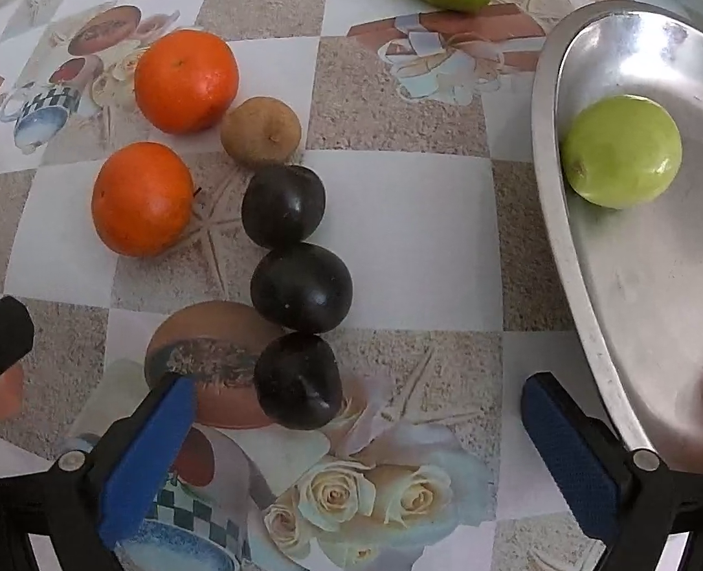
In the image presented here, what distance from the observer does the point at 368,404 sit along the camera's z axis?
115mm

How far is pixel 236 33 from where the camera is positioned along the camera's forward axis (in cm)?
15.2

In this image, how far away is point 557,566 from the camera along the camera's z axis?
3.85 inches

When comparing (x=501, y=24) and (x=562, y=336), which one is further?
(x=501, y=24)

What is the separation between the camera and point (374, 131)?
137 mm

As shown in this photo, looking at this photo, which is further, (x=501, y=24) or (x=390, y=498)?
(x=501, y=24)

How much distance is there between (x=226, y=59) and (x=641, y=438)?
17.5cm

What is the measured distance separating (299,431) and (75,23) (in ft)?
0.88

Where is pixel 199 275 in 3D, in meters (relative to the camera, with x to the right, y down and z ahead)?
(-0.051, -0.003, 0.126)

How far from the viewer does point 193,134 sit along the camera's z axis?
0.455 ft

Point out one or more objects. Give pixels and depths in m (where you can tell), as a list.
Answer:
- round green fruit [621,151]: 0.098 m
- shiny metal tray [700,273]

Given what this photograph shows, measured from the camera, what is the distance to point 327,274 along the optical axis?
103 millimetres

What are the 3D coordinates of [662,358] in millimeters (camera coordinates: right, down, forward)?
(116, 29, 113)

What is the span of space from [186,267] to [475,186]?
0.10 meters

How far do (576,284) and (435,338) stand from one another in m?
0.05

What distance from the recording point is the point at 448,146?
13.5 cm

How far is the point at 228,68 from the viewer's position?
4.74 inches

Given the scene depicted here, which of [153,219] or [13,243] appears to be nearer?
[153,219]
